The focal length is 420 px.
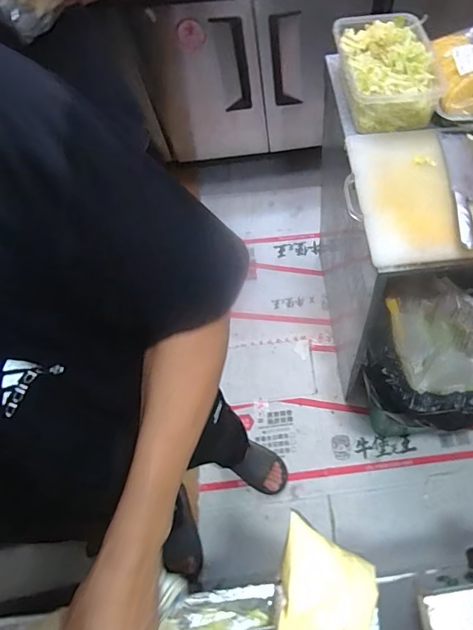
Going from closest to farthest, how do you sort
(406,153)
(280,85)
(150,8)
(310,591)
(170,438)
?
(170,438) → (310,591) → (406,153) → (150,8) → (280,85)

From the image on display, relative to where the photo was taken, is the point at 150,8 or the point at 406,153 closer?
the point at 406,153

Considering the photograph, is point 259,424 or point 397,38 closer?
point 397,38

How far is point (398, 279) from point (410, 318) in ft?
0.626

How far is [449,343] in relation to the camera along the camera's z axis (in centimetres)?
85.9

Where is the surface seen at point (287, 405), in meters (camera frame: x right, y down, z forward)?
(0.188, 0.296, 1.373)

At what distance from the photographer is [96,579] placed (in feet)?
1.176

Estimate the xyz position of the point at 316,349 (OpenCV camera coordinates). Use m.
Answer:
(0.298, 0.117, 1.431)

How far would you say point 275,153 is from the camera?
1.732 m

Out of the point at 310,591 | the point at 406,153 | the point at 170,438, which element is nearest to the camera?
the point at 170,438

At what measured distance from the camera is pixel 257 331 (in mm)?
1501

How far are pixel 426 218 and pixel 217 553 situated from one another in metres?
1.069

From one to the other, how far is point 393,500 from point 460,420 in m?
0.555

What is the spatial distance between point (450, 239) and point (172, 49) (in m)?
1.098

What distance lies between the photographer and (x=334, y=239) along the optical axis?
5.190ft

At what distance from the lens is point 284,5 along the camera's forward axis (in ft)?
3.974

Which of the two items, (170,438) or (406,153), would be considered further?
(406,153)

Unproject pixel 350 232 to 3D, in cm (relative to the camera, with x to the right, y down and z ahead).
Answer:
(46.3, -32.4, 156.3)

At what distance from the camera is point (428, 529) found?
1.115m

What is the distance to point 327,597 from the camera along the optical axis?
0.468 m

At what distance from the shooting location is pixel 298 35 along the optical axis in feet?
4.229

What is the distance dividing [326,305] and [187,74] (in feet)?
3.016

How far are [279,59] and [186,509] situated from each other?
4.767 ft
